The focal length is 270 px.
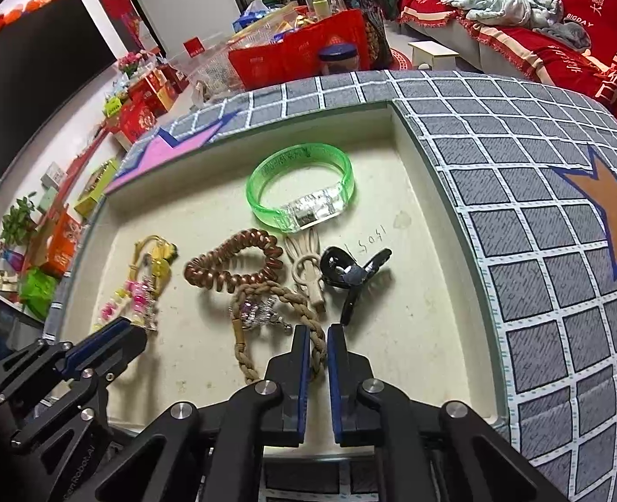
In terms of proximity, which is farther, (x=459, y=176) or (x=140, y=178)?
(x=140, y=178)

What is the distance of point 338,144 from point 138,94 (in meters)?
2.41

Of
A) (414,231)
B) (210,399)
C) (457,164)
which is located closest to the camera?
(210,399)

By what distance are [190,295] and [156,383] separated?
0.06 meters

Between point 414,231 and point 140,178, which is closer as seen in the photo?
point 414,231

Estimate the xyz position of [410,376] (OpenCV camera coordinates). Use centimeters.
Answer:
(4.8, 5.8, 11.2)

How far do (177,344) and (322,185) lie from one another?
14.2 centimetres

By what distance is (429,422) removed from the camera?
61 mm

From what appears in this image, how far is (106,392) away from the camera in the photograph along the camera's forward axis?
0.10 metres

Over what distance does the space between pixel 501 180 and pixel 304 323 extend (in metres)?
0.17

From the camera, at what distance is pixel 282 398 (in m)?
0.07

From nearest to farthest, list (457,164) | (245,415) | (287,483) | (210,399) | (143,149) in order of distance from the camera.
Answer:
(245,415)
(287,483)
(210,399)
(457,164)
(143,149)

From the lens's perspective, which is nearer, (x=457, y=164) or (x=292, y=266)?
(x=292, y=266)

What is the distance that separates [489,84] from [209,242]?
0.34 m

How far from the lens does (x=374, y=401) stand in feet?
0.22

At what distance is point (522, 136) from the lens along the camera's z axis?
175mm

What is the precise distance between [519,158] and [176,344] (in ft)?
0.94

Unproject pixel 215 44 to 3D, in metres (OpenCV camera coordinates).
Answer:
(-0.281, -0.620, 0.614)

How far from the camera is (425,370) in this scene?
4.41 inches

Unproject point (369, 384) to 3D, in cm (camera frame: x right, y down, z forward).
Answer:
(1.8, 4.0, 7.5)

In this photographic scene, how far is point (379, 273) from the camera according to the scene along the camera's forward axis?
5.64 inches

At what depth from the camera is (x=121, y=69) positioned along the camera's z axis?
1852mm

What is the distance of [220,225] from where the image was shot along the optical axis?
0.629 feet
